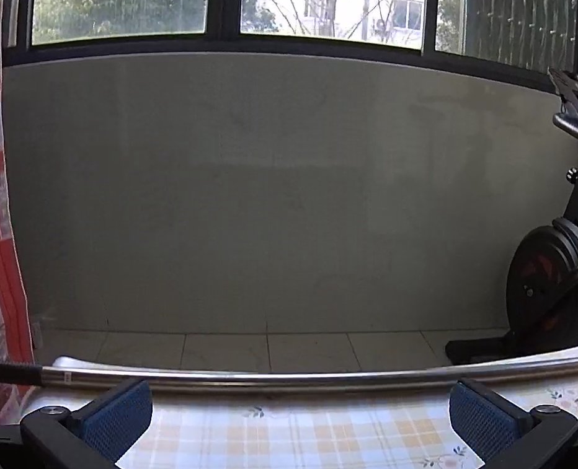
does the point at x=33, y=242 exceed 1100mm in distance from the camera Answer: Yes
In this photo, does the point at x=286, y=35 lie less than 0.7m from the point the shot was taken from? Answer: No
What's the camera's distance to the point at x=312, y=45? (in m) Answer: About 1.50m
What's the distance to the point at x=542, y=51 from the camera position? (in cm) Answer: About 165cm
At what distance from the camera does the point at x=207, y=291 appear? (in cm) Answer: About 161cm
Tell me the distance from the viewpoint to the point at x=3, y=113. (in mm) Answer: About 1354mm
